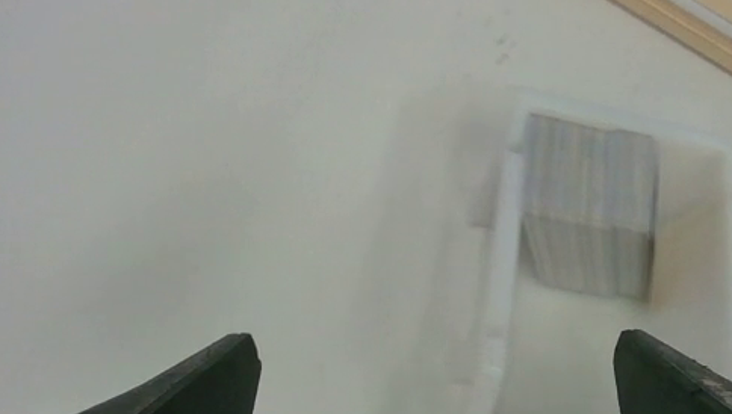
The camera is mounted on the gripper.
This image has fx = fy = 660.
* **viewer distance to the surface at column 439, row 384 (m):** 0.322
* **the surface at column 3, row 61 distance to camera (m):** 0.384
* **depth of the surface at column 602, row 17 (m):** 0.434
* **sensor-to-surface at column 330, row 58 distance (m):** 0.402
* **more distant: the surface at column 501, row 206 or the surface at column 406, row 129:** surface at column 406, row 129
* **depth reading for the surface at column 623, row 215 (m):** 0.282
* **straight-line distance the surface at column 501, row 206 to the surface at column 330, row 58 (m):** 0.167
